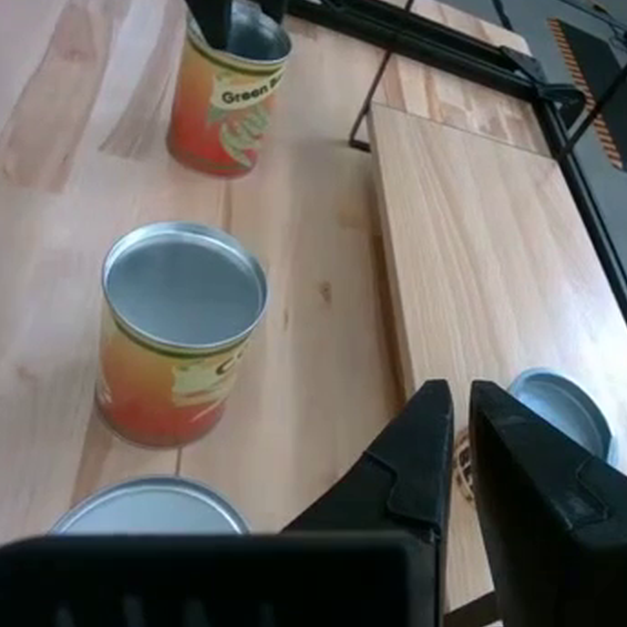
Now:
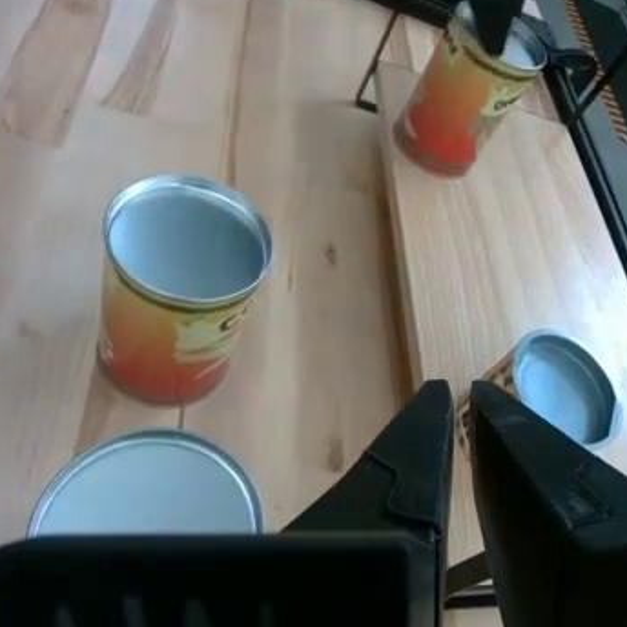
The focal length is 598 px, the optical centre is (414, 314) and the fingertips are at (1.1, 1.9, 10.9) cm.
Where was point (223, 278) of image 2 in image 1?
[219, 323]
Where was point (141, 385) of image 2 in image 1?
[138, 429]
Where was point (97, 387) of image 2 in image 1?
[95, 430]
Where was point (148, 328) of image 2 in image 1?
[145, 374]
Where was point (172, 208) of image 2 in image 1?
[169, 255]
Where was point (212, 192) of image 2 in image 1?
[208, 237]
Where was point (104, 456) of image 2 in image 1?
[103, 504]
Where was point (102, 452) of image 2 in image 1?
[102, 500]
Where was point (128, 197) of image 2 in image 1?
[127, 245]
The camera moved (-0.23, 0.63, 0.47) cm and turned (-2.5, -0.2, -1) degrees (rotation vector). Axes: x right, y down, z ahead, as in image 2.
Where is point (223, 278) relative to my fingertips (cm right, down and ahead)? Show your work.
In image 1: (219, 323)
Lens distortion: small
With the camera's turn undone = (219, 323) rotated by (2.5, 0.2, 1) degrees = (221, 294)
Disparity in y = 294 − 278 = 16 px
Pixels from centre = 294 − 314 = -20 px
Depth = (focal length × move down − pixels from centre × move ahead) ÷ disparity = (598 × 0.63 − (-20) × 0.47) ÷ 16 = (376.74 − (-9.4)) ÷ 16 = 386.14 ÷ 16 = 24.1 cm
Right of the camera = (x − centre x) × depth ÷ focal length = (223 − 414) × 24.1 ÷ 598 = -7.7 cm
Down from the camera = (y − centre y) × depth ÷ focal length = (278 − 314) × 24.1 ÷ 598 = -1.5 cm
Offset = (right, down, depth) − fingertips = (-7.7, -1.5, 24.1) − (1.1, 1.9, 10.9) = (-8.8, -3.4, 13.2) cm
Between the fingers? no
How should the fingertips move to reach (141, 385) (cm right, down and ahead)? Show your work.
In image 1: (138, 429)
Lens distortion: small
With the camera's turn undone = (138, 429) rotated by (2.5, 0.2, 1) degrees = (141, 397)
Disparity in y = 397 − 385 = 12 px
Pixels from centre = 397 − 314 = 83 px
Depth = (focal length × move down − pixels from centre × move ahead) ÷ disparity = (598 × 0.63 − 83 × 0.47) ÷ 12 = (376.74 − 39.01) ÷ 12 = 337.73 ÷ 12 = 28.1 cm
Right of the camera = (x − centre x) × depth ÷ focal length = (141 − 414) × 28.1 ÷ 598 = -12.8 cm
Down from the camera = (y − centre y) × depth ÷ focal length = (385 − 314) × 28.1 ÷ 598 = 3.3 cm
Offset = (right, down, depth) − fingertips = (-12.8, 3.3, 28.1) − (1.1, 1.9, 10.9) = (-13.9, 1.4, 17.2) cm
Between the fingers? no
